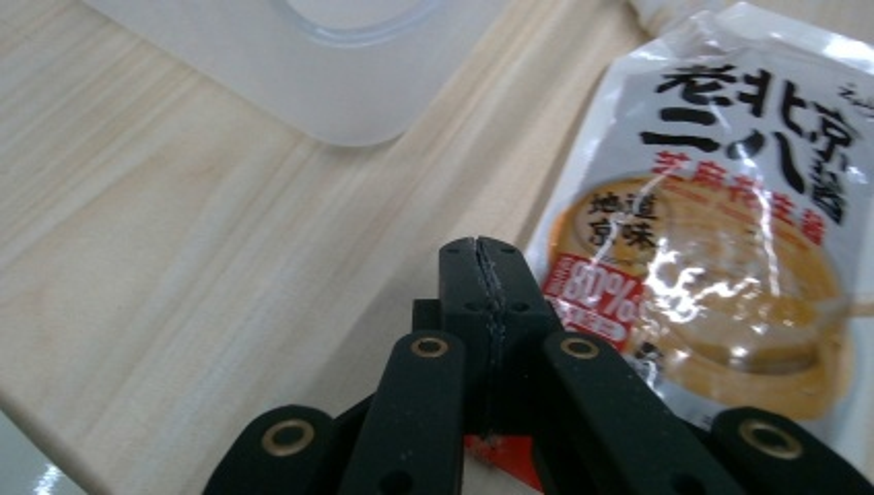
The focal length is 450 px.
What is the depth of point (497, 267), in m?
0.09
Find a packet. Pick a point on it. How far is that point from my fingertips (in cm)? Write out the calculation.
Where the fingertips would meet: at (475, 277), depth ≈ 11.4 cm
Packet: at (693, 252), depth ≈ 11.0 cm
Ahead = object depth − fingertip depth = 11.0 − 11.4 = -0.4 cm
Right of the fingertips ≈ 5.4 cm
Down from the fingertips ≈ -0.6 cm
Distance = √(ahead² + right² + down²) = √((-0.4)² + 5.4² + (-0.6)²) = 5.4 cm
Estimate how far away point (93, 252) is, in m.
0.12
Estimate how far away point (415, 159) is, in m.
0.13
